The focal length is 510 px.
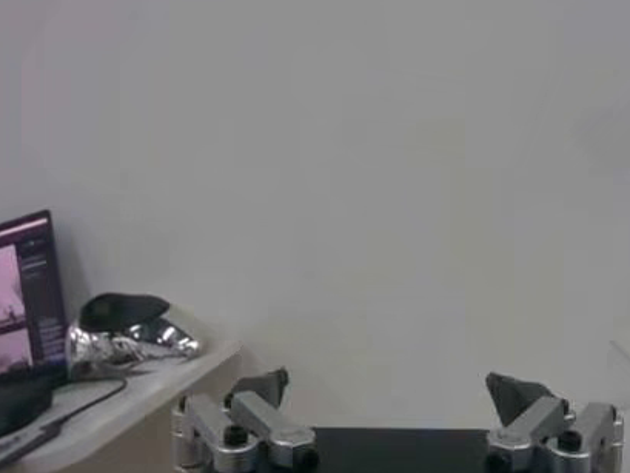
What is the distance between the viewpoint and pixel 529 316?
2.101ft

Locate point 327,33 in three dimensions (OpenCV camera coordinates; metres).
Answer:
(0.019, -0.277, 0.703)

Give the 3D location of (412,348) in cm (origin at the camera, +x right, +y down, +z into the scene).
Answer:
(13.5, 15.5, 68.6)

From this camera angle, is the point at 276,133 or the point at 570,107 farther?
the point at 276,133

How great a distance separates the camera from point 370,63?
687 millimetres

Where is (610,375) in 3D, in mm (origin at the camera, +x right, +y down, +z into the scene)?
(385, 180, 613)

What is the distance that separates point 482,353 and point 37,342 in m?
0.65

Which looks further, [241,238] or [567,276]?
[241,238]

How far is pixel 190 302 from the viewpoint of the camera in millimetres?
776

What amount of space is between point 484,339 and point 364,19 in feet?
1.51

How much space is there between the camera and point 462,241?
66.1 centimetres

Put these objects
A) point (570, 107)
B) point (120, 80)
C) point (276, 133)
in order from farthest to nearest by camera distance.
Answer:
point (120, 80) > point (276, 133) > point (570, 107)

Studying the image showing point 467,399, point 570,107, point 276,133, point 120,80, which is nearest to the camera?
point 570,107

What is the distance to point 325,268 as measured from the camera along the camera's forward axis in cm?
71.6

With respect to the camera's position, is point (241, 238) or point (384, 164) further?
point (241, 238)

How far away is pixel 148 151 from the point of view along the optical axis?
788mm

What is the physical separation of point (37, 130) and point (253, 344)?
0.48m

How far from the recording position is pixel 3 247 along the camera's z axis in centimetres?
82.9

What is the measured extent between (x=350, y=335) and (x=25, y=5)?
0.71 meters

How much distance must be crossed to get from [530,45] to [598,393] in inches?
18.06

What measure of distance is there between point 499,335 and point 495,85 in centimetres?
32.8

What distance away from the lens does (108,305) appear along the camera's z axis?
2.364 ft

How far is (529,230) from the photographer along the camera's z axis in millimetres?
636
